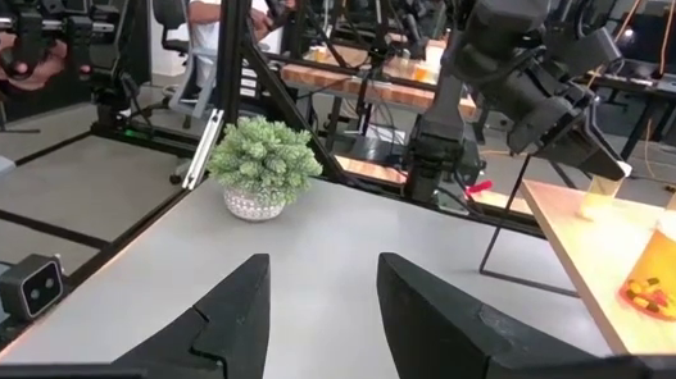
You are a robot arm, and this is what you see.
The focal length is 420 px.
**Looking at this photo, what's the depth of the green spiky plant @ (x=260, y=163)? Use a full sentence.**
The green spiky plant @ (x=260, y=163) sits 0.56 m from the camera.

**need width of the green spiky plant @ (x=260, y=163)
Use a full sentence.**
The true width of the green spiky plant @ (x=260, y=163) is 0.15 m.

